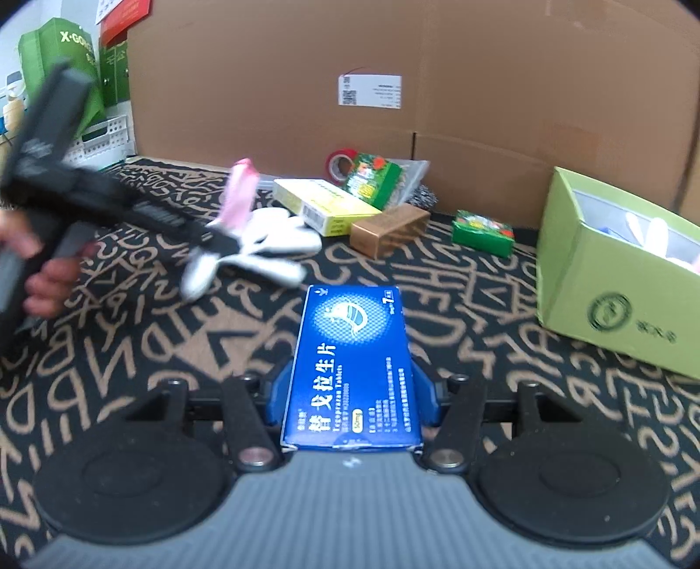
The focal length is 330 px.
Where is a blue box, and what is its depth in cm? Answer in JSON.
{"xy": [351, 398], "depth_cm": 10.6}
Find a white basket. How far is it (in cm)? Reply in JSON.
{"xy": [113, 147], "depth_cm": 63.5}
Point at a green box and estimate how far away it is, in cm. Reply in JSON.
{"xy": [608, 293], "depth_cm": 17.7}
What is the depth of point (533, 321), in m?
0.232
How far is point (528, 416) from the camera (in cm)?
7.1
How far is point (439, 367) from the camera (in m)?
0.193
